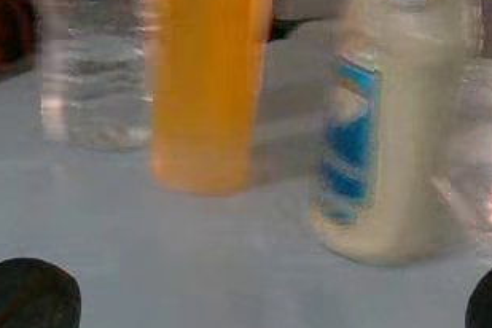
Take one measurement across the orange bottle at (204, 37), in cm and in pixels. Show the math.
Real span ≈ 4.8 cm
Endpoints: (159, 34), (263, 42)
Span in pixels = sqrt((263 - 159)^2 + (42 - 34)^2) = 104 px
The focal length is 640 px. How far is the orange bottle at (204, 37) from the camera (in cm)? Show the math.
Depth = focal length * real span / span in pixels = 640 * 4.8 / 104 = 29.5 cm
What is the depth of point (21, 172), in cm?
35.3
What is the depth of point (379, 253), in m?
0.28
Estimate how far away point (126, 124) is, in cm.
34.8
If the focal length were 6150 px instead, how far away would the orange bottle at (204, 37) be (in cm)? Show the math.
Depth = focal length * real span / span in pixels = 6150 * 4.8 / 104 = 283.8 cm
